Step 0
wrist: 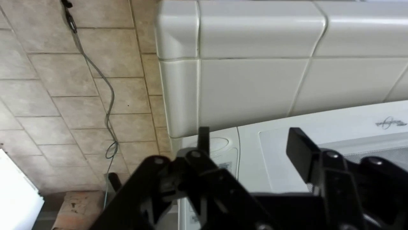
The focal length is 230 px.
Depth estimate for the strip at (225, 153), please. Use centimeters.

From the lens, the strip at (225, 153) is about 35 centimeters away.

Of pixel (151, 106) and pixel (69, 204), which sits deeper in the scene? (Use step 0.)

Of the two, pixel (151, 106) and pixel (69, 204), the farther is pixel (69, 204).

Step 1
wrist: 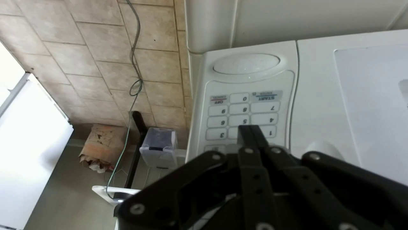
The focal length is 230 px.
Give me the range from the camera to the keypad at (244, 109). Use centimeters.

The distance between the lens and the keypad at (244, 109) is 20 centimeters.

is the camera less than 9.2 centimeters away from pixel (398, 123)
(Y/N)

N

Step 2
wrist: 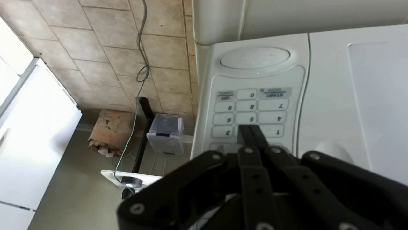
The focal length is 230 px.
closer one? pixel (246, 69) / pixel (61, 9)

From the camera's viewpoint, the closer of pixel (246, 69) and pixel (61, 9) is pixel (246, 69).

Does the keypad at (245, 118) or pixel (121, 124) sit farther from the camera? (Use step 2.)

Checking the keypad at (245, 118) against pixel (121, 124), the farther from the camera turns out to be pixel (121, 124).

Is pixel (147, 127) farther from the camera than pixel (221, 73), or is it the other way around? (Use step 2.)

As for pixel (147, 127) and pixel (221, 73), the farther away is pixel (147, 127).

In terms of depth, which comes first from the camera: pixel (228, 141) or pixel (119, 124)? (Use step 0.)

When pixel (228, 141) and pixel (119, 124) are compared by distance to the camera, the closer is pixel (228, 141).

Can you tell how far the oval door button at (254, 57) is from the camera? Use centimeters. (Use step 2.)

Along the camera's viewing axis, the oval door button at (254, 57) is 22 centimeters out.

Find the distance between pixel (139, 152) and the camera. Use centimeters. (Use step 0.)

The distance from the camera to pixel (139, 152) comes out to 199 centimeters.

